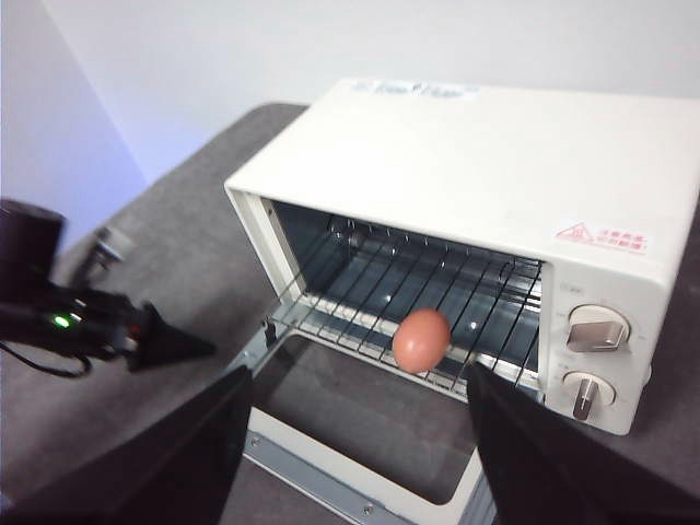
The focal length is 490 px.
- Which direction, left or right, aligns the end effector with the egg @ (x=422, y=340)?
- Right, as far as I can tell.
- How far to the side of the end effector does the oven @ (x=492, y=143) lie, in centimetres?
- Roughly 11.0 centimetres right.
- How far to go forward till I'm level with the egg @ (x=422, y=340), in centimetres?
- It's 26.2 centimetres.
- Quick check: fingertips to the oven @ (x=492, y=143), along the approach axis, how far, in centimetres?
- The oven @ (x=492, y=143) is 30.8 centimetres ahead.
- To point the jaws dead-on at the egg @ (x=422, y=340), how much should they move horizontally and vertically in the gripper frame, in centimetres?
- The gripper should go 5.4 centimetres right and 14.3 centimetres down.
